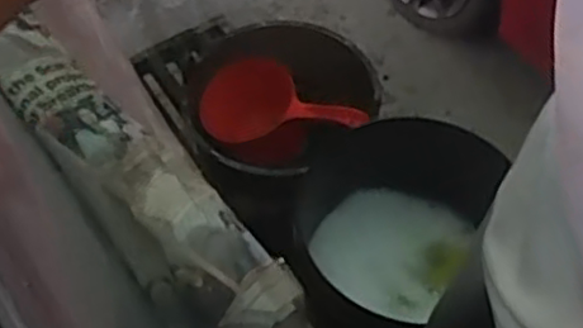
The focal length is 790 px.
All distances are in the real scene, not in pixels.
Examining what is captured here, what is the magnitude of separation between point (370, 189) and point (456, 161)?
0.474 feet

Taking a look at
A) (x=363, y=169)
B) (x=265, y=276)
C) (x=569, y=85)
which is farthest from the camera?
(x=363, y=169)

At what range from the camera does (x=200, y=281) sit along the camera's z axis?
0.526 metres

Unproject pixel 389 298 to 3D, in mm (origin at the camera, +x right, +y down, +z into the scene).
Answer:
(136, 186, 1118)

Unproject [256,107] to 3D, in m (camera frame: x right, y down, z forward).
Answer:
(-0.055, -0.089, 1.229)

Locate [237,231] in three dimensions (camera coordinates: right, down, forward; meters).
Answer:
(-0.037, 0.046, 0.548)

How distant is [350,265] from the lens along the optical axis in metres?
1.129

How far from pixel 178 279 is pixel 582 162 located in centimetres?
27.1

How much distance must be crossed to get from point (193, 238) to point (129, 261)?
0.050 metres

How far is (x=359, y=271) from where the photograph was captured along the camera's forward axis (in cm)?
112.6

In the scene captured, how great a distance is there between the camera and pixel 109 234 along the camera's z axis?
1.821 ft

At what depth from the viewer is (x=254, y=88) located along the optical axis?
1.216 meters

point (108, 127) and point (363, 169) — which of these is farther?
point (363, 169)

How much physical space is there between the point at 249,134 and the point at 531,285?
2.466 feet

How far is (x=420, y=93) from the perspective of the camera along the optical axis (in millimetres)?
2280

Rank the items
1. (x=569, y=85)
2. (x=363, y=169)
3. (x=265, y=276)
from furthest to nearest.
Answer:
(x=363, y=169), (x=265, y=276), (x=569, y=85)

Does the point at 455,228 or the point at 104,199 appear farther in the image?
the point at 455,228

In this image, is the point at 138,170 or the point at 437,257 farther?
the point at 437,257

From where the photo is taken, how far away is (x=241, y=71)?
3.941ft

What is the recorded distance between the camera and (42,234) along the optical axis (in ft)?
1.590

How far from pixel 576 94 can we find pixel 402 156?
71.9cm

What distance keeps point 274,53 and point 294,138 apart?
15.7 cm

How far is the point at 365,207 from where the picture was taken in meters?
1.156
